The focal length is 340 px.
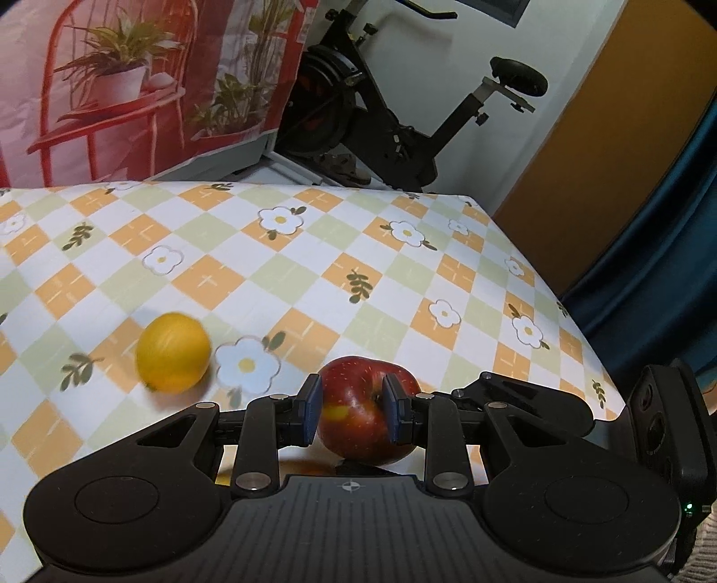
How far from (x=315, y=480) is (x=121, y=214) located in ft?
1.310

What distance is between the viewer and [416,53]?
1.101 m

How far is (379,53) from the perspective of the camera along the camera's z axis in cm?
116.8

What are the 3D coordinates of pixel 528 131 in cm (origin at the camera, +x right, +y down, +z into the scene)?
(73.2, -70.9, 111.2)

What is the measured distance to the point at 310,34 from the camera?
97.9cm

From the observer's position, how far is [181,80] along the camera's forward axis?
649 mm

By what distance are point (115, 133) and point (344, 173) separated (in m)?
1.009

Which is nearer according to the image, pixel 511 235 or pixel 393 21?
pixel 511 235

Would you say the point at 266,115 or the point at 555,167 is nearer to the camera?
the point at 555,167

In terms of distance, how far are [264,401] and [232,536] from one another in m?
0.058

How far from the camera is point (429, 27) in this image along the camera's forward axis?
3.297 ft

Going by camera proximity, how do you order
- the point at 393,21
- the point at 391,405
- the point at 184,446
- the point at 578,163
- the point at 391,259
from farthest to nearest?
the point at 393,21
the point at 578,163
the point at 391,259
the point at 391,405
the point at 184,446

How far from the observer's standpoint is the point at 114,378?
0.216 meters

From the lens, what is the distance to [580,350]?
1.424 ft

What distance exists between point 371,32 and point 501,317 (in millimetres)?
1123

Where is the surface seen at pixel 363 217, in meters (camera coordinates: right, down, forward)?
(0.017, -0.120, 0.461)

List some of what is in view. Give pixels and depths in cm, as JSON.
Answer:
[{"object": "apple", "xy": [359, 413], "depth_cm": 15.3}, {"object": "lemon", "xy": [173, 352], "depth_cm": 20.6}]

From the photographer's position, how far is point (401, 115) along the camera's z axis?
1.292 m
